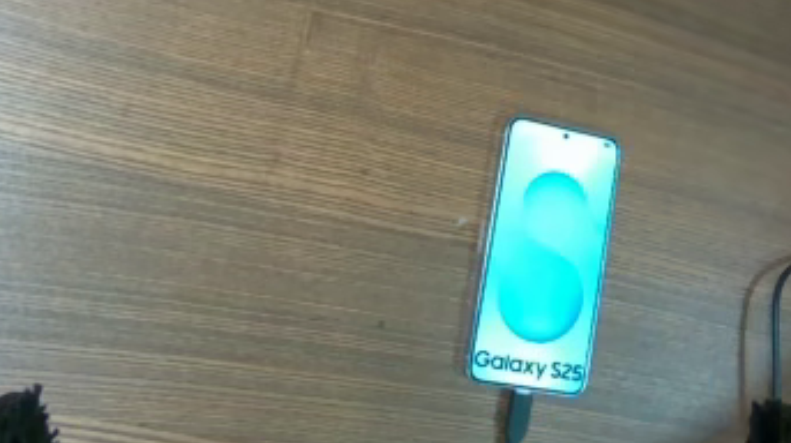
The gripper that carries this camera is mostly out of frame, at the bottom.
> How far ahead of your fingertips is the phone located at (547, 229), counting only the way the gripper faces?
11.4 inches.
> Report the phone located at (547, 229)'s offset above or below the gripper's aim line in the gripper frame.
You'd move 5.4 inches down.
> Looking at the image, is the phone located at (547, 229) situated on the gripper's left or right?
That's right.
